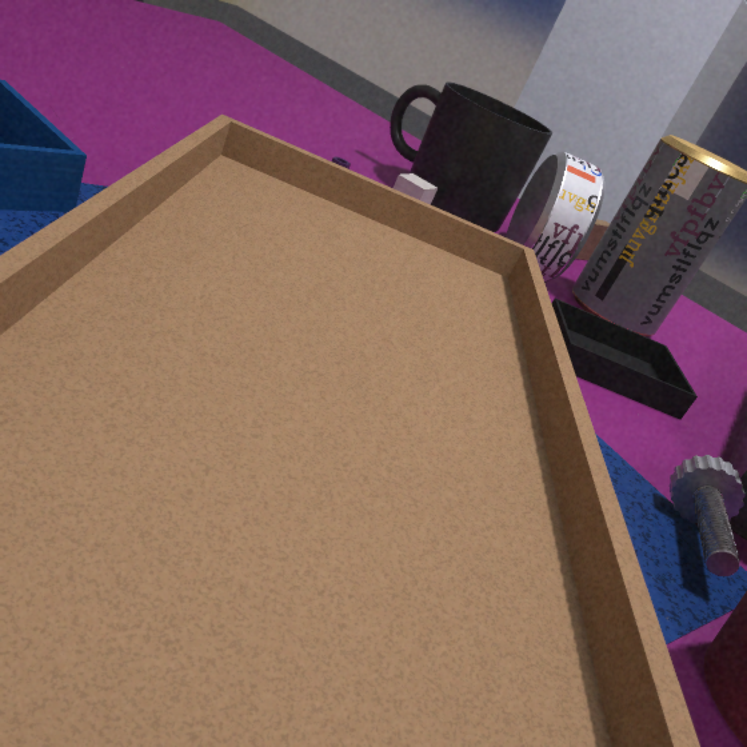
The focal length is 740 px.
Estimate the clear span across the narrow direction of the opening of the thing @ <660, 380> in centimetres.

6

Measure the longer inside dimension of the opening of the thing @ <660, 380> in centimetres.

7

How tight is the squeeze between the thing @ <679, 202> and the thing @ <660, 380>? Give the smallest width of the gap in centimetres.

4

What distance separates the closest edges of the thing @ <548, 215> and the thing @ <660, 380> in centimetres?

4

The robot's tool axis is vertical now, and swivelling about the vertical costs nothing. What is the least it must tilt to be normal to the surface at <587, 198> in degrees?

50

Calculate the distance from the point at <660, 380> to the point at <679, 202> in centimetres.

13

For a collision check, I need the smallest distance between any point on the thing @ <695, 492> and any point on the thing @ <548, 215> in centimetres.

20

